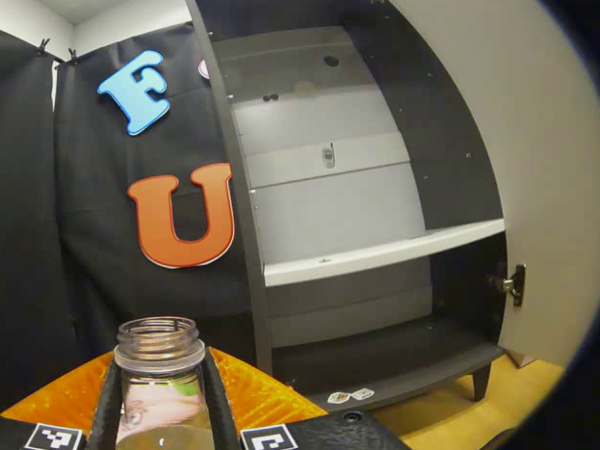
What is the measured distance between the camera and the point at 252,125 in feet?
2.035

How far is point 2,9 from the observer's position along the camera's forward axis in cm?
65.4

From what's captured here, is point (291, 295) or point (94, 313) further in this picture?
point (94, 313)

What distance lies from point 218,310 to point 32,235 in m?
0.551

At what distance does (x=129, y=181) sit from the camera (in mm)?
762

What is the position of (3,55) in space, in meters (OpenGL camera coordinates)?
(-0.852, 0.642, -0.484)

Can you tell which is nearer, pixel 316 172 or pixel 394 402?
pixel 394 402

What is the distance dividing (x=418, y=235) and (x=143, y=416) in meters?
0.646

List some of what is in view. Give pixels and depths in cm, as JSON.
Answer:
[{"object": "lone cabinet", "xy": [358, 183], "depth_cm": 62.7}]

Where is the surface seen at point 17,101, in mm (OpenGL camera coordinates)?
(-799, 442, -561)

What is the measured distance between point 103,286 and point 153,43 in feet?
3.278

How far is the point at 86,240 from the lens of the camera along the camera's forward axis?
703 millimetres

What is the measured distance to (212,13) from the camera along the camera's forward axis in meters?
0.493

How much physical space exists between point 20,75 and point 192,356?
111.6 centimetres

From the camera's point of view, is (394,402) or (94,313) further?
(94,313)

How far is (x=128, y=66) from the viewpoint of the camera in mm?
835

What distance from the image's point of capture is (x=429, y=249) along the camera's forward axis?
0.327 meters

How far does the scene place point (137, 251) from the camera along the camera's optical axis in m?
0.728
